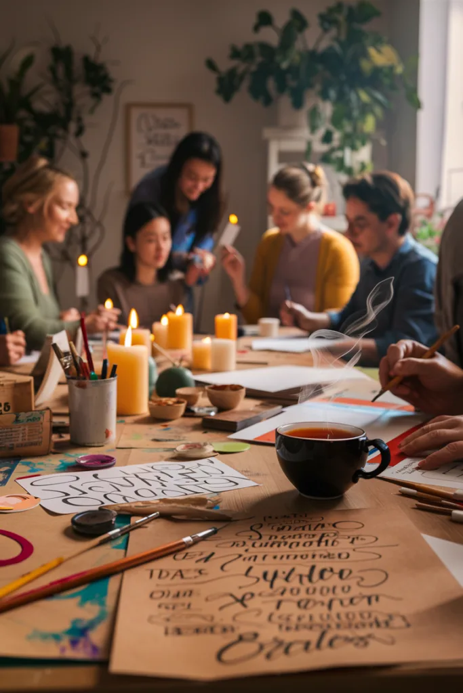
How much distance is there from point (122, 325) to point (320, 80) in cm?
229

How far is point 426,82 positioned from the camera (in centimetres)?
367

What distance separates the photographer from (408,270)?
7.43 ft

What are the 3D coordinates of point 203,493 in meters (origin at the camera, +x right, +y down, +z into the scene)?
(-0.03, 0.18, 0.81)

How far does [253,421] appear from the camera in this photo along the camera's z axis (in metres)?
1.16

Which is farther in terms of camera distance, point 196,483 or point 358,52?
point 358,52

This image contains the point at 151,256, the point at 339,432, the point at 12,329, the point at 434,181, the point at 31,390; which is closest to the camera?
the point at 339,432

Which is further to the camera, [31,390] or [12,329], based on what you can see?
[12,329]

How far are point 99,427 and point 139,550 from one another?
40cm

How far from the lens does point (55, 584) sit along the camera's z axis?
0.56 meters

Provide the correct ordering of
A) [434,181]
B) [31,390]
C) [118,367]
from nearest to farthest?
[31,390] < [118,367] < [434,181]

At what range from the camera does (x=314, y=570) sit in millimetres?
597

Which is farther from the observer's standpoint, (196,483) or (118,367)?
(118,367)

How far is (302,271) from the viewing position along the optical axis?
134 inches

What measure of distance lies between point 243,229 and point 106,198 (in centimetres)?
93

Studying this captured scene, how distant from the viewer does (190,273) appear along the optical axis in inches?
131

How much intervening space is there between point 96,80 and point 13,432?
3.71m

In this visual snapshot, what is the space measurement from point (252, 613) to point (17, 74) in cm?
410

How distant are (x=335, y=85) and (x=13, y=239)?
227 centimetres

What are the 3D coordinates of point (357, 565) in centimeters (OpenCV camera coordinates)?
(12, 20, 61)

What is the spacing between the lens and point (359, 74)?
390 cm

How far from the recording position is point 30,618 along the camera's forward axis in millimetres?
522

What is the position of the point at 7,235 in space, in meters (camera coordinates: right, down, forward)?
(-0.88, -0.44, 2.61)
